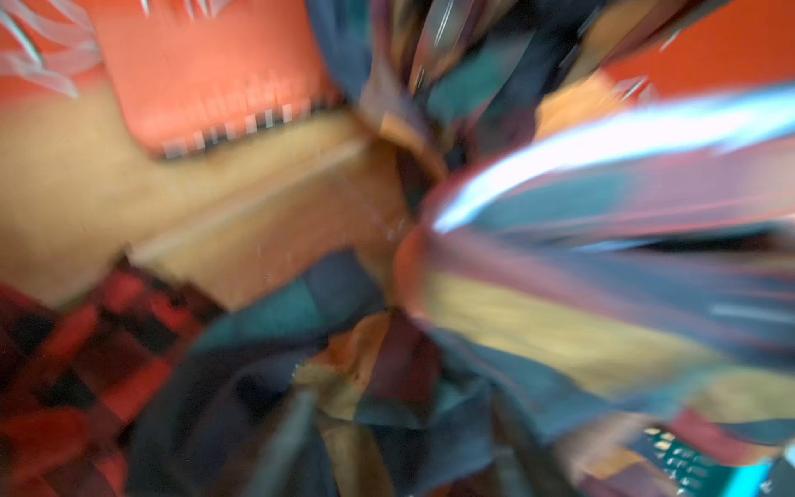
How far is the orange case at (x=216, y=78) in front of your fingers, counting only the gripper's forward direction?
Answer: Around 30.9 centimetres forward.
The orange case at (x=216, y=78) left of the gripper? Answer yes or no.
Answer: yes
